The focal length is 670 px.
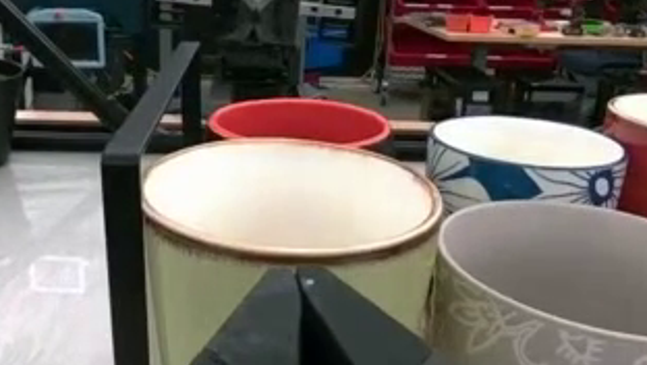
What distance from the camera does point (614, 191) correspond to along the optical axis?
29.5 cm

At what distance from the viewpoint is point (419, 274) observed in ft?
0.65

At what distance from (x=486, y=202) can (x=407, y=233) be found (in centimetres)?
11.0

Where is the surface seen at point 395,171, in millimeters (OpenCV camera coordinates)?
(23, -4, 232)

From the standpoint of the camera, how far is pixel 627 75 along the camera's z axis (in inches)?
125.81

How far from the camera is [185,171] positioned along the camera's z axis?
0.693ft

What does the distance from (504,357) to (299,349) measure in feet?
0.48

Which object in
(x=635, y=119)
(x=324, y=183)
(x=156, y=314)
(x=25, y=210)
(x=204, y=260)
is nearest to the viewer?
(x=204, y=260)

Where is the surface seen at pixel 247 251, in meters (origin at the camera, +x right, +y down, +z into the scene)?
(-0.020, 0.018, 0.172)

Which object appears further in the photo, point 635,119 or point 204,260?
point 635,119

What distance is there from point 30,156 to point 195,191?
580 millimetres

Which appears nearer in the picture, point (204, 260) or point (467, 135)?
point (204, 260)

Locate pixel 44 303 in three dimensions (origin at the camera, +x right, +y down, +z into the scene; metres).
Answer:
(-0.187, 0.081, 0.426)

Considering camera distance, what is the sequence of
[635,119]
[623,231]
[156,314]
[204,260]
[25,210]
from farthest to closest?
[25,210]
[635,119]
[623,231]
[156,314]
[204,260]

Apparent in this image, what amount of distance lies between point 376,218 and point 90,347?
10.27 inches

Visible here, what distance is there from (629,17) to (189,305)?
12.677 feet

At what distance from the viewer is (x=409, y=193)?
21.6 centimetres

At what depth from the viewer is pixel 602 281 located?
0.28 m

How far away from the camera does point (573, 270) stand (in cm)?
28.5

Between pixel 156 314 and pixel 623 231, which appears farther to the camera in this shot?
pixel 623 231

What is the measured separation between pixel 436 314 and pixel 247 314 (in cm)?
15.9

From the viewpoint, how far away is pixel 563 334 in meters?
0.20

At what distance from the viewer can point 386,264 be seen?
0.600 feet
